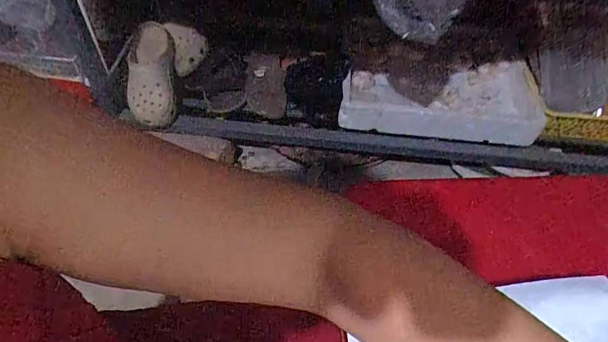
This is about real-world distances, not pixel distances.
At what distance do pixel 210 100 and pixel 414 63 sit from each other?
1.515ft

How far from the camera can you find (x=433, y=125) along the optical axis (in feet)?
3.039

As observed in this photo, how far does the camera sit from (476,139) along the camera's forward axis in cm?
93.3

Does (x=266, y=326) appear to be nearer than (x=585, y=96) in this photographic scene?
Yes

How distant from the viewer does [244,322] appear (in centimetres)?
42.1

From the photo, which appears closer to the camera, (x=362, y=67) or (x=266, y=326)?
(x=266, y=326)

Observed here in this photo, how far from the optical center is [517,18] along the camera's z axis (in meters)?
0.924

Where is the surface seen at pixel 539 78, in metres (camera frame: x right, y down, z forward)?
(0.530, -0.209, 0.943)

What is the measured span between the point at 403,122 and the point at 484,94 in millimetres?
223

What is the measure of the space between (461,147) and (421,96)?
0.171 m

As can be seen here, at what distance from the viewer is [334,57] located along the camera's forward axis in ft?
2.746

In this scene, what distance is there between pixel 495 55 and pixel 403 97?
227 mm

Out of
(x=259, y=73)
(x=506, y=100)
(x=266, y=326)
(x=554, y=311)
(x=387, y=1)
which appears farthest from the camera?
(x=506, y=100)

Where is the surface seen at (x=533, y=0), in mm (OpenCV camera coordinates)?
(492, -366, 900)

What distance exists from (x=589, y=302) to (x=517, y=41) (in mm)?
818

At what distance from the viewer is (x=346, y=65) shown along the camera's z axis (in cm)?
87.0

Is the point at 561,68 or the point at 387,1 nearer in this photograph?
the point at 387,1

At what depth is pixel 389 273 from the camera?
233 mm

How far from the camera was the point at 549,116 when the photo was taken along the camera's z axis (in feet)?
2.994

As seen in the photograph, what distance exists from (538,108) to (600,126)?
0.461 ft

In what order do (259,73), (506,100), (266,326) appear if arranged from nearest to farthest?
(266,326), (259,73), (506,100)

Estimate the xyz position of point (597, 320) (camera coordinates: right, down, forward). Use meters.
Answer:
(0.202, 0.103, 0.289)

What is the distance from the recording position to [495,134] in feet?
3.029
